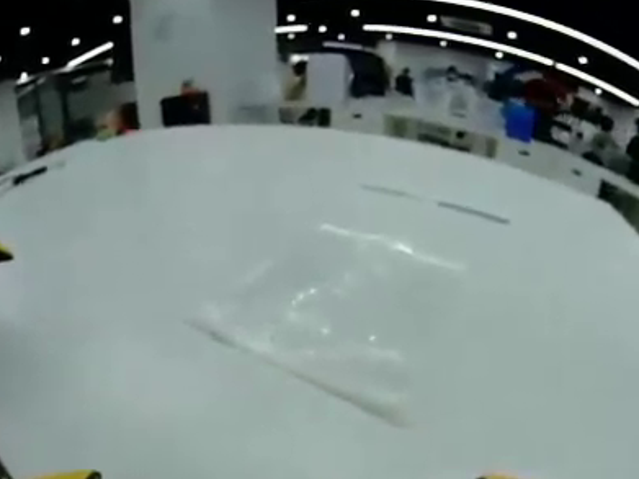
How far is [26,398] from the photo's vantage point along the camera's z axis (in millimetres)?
160

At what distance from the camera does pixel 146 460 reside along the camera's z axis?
0.142 metres

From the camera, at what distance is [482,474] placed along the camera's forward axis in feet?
0.480

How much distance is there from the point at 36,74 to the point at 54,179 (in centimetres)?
436.6

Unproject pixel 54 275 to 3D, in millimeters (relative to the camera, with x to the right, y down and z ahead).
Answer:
(-294, 26, 305)

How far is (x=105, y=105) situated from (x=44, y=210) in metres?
4.333

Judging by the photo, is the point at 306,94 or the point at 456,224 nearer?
the point at 456,224

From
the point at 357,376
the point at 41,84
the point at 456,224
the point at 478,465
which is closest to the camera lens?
the point at 478,465

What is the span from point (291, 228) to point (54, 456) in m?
0.337

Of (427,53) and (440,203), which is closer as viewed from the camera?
(440,203)

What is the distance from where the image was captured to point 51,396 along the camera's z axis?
16.7cm

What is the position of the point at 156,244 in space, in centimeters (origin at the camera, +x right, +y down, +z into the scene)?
(-18.6, 0.0, 36.6)

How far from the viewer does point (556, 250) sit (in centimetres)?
42.8

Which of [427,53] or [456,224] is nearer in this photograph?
[456,224]

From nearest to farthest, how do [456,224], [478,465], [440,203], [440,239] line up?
[478,465] < [440,239] < [456,224] < [440,203]

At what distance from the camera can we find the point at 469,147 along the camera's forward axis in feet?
7.806

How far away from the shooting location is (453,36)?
3971 millimetres

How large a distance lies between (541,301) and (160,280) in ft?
1.263

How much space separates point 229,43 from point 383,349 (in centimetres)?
279.8

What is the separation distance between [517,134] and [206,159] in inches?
83.31

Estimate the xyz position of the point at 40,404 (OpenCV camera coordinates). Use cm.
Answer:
(-19.2, 10.4, 15.9)

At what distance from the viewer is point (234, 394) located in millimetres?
192

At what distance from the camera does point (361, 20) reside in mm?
4068
